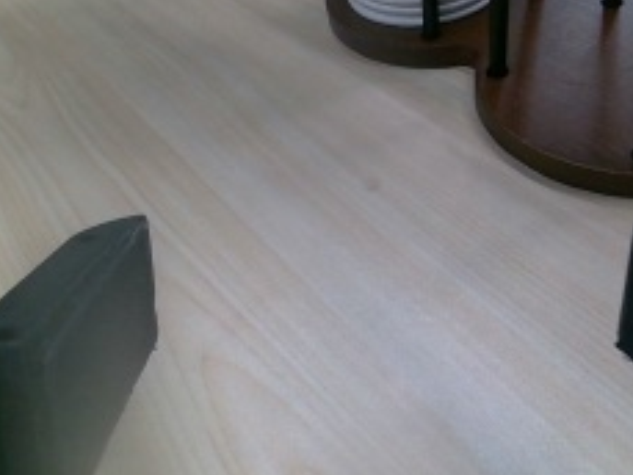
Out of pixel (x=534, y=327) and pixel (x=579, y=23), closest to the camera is pixel (x=534, y=327).
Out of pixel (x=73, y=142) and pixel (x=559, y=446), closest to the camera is pixel (x=559, y=446).
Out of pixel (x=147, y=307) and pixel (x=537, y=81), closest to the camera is pixel (x=147, y=307).
